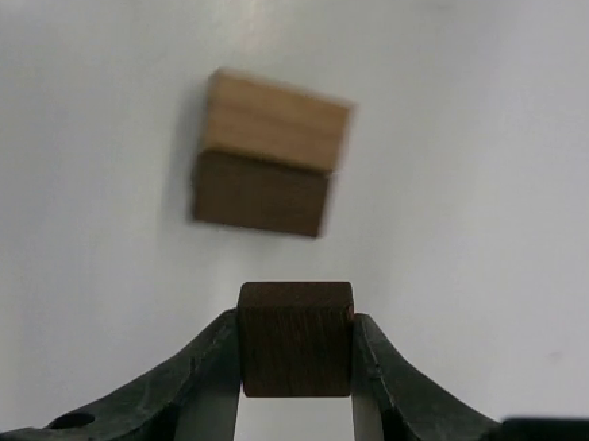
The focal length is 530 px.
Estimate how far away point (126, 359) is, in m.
0.31
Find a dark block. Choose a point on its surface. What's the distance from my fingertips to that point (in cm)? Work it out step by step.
Where the fingertips would meet: pixel (297, 323), depth ≈ 14.9 cm
Dark block: pixel (296, 344), depth ≈ 14.5 cm
Forward = object depth − fingertip depth = 14.5 − 14.9 = -0.4 cm
Right of the fingertips ≈ 0.0 cm
Down from the fingertips ≈ 0.5 cm
Distance = √(forward² + right² + down²) = √((-0.4)² + 0.0² + 0.5²) = 0.6 cm
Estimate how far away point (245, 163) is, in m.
0.22
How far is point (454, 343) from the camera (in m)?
0.37
